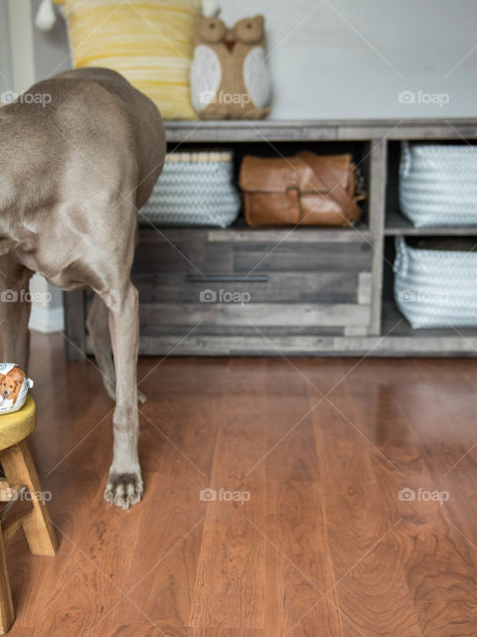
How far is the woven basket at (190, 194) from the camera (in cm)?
275.2
